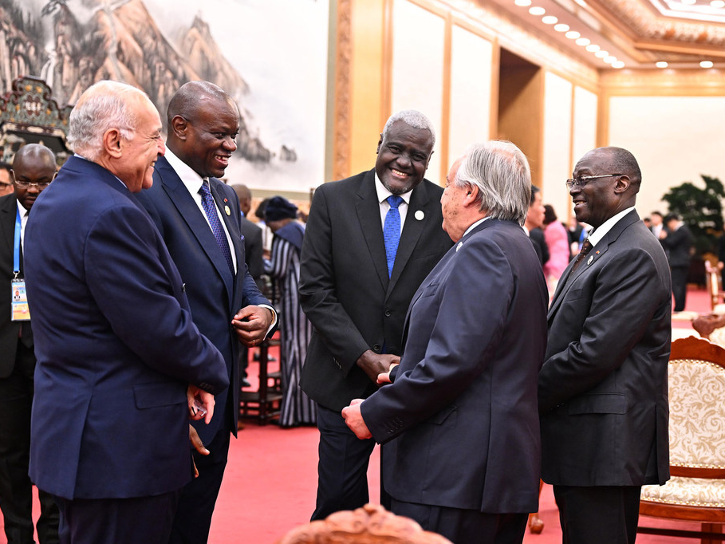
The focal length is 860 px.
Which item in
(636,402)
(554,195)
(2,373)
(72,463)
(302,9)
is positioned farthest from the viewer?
(554,195)

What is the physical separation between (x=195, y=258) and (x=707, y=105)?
22.3 m

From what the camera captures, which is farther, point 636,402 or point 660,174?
point 660,174

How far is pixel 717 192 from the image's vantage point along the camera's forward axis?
21.3m

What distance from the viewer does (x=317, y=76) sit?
38.8ft

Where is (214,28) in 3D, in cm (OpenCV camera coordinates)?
(-173, -286, 1008)

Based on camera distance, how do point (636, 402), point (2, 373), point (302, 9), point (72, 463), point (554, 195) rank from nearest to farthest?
point (72, 463), point (636, 402), point (2, 373), point (302, 9), point (554, 195)

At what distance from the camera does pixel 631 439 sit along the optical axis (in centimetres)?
266

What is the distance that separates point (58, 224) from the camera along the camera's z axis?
2.07 metres

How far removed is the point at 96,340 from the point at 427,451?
88 cm

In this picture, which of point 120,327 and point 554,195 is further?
point 554,195

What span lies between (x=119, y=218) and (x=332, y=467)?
4.08 feet

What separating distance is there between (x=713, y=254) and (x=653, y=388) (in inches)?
800

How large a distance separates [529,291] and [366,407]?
534mm

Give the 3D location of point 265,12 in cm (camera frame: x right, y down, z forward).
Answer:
(-122, -326, 1078)

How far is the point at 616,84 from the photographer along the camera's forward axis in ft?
73.8

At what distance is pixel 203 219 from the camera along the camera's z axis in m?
2.66

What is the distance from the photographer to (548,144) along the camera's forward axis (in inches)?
752

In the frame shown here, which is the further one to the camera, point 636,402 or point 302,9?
point 302,9

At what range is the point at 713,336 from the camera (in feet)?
18.0

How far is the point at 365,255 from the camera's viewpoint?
299cm

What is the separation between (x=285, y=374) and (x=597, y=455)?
4.39 m

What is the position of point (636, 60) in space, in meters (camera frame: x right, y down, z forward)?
(6.67, -5.16, 20.81)
